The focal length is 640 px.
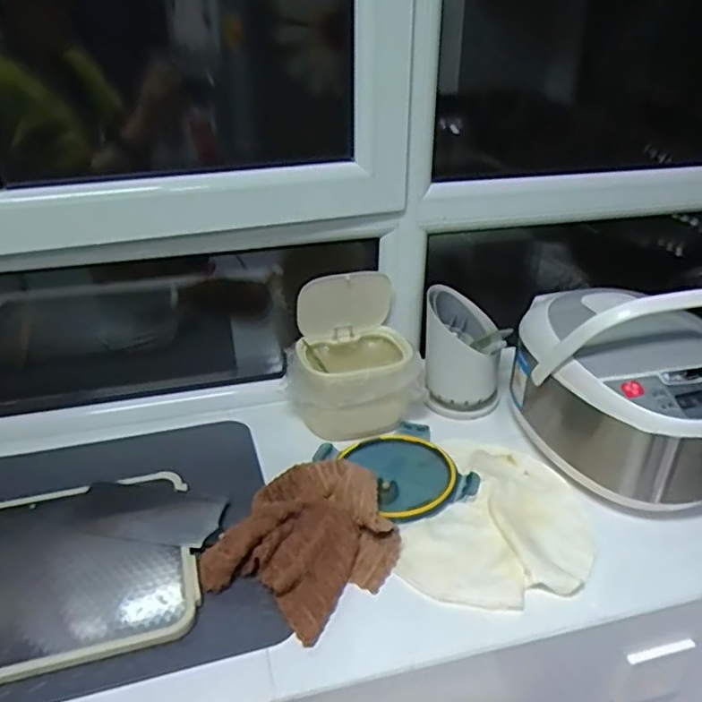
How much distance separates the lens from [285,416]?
3.214ft

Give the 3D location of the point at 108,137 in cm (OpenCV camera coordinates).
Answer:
(-57.1, -50.3, 150.1)

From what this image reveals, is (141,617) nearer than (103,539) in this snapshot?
Yes

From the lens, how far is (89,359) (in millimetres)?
1071

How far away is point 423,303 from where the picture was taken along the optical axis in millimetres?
967

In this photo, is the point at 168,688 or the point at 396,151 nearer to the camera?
the point at 168,688

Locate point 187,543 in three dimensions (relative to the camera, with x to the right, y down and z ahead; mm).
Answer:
(-186, 219, 725)

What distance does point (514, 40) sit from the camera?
6.114ft

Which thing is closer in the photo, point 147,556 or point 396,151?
point 147,556

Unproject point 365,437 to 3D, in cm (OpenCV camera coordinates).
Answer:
(2.1, 12.2, 90.1)

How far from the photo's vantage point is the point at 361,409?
873 mm

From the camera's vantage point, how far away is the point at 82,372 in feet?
3.464

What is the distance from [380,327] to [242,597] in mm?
440

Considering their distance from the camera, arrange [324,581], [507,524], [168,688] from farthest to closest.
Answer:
[507,524] > [324,581] > [168,688]

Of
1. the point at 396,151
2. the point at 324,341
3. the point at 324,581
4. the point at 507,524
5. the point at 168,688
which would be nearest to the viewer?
the point at 168,688

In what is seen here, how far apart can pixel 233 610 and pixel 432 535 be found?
0.787 ft

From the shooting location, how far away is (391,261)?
0.931m

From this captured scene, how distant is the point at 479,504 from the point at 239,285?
0.669 meters

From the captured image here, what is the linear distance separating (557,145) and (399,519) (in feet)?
6.150

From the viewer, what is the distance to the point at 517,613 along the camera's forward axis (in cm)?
66.6

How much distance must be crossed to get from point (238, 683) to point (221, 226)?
1.692 ft

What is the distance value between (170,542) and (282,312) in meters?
0.431

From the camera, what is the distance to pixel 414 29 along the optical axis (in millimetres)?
764
